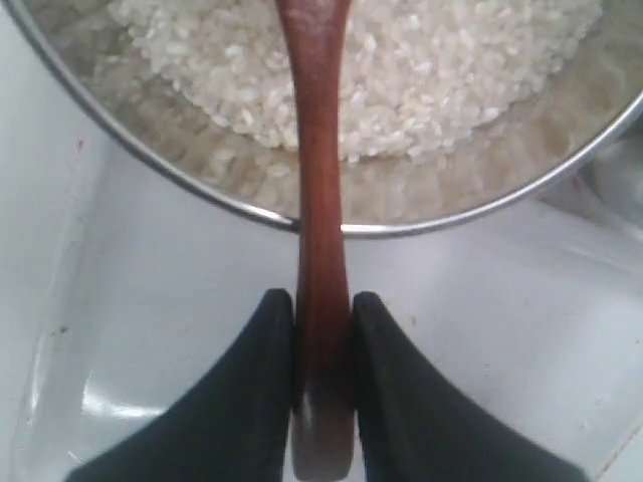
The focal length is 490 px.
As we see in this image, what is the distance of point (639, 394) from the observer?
25.3cm

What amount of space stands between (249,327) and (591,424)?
0.232 metres

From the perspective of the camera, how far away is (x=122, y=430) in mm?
208

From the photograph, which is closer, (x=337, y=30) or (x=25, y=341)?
(x=337, y=30)

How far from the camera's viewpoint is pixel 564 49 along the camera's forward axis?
0.130 m

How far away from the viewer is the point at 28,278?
0.178 metres

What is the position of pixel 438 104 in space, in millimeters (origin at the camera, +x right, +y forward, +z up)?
(31, 130, 30)

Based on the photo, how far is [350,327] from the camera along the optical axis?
4.06 inches

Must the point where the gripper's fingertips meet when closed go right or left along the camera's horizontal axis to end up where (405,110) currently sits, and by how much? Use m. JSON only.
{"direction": "right", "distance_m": 0.023}

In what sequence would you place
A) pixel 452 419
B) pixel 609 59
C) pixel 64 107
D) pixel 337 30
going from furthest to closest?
pixel 64 107
pixel 609 59
pixel 337 30
pixel 452 419

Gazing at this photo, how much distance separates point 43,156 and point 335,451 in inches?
5.17

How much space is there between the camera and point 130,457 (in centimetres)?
6.0

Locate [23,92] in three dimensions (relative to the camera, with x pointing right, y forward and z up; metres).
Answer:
(-0.093, 0.157, 0.039)

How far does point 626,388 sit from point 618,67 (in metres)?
0.197

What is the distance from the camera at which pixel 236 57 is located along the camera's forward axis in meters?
0.118

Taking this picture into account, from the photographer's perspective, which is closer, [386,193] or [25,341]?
[386,193]

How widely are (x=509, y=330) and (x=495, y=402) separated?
0.132 feet

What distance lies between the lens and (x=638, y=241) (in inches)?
8.54

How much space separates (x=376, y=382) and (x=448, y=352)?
15.2 centimetres

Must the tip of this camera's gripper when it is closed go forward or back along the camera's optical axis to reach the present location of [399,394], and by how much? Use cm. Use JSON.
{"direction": "back", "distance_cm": 4.3}

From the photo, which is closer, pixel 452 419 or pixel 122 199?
pixel 452 419

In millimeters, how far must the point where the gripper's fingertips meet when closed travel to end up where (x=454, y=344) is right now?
120

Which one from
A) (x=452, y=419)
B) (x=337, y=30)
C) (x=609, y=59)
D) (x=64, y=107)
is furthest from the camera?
(x=64, y=107)

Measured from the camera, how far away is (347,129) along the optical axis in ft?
0.420

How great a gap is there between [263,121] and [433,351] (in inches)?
5.63

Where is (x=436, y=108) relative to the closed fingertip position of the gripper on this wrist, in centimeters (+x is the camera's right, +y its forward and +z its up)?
(3.1, 1.0, 6.1)

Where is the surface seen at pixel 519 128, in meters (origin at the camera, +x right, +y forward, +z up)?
(0.051, 0.128, 0.023)
